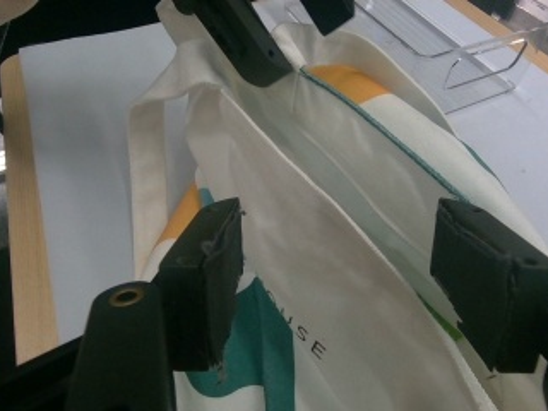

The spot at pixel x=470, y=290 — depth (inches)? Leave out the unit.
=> 3.2
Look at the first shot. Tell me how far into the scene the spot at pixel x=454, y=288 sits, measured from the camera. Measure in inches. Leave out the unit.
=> 3.4
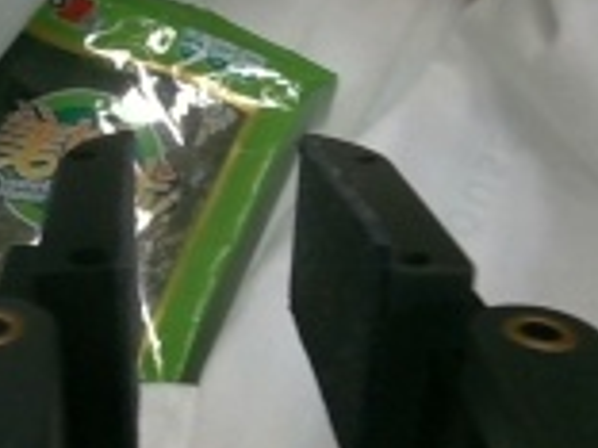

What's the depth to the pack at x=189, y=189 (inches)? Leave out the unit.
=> 9.6
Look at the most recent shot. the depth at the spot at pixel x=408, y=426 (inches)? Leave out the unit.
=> 3.5
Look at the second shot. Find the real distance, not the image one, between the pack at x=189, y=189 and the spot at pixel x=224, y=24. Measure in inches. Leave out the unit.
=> 2.6
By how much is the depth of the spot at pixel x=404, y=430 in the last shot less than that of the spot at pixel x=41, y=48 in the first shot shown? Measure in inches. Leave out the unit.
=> 13.2
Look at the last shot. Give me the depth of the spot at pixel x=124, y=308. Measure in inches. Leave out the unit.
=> 3.2
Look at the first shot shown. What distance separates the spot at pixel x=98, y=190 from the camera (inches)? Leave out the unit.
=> 12.3
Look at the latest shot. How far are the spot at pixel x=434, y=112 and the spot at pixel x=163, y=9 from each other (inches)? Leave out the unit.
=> 3.7
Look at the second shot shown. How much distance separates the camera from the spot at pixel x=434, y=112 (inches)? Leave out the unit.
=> 10.7
